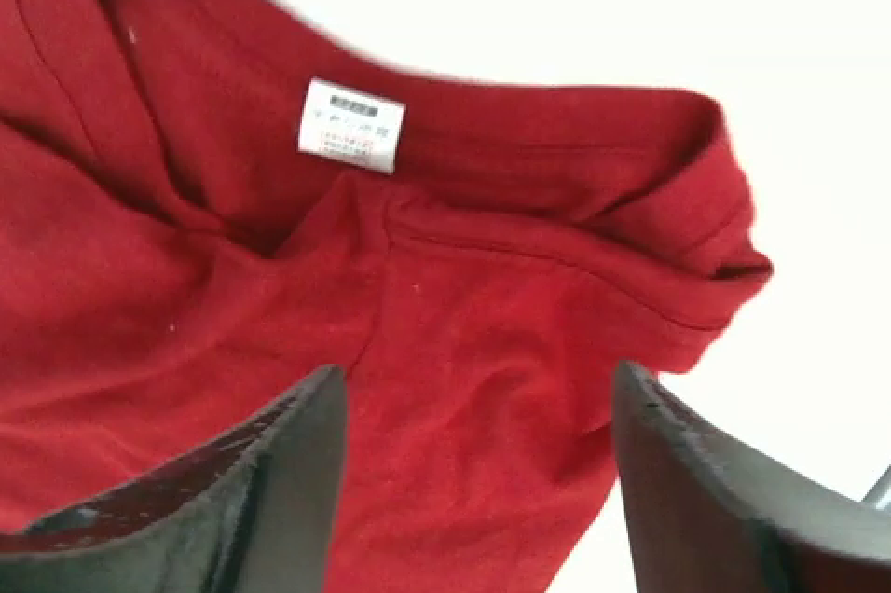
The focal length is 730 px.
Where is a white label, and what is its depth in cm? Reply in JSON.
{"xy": [353, 125], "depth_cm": 19.7}
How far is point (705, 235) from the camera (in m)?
0.203
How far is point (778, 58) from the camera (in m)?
0.194
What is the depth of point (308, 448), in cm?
11.4
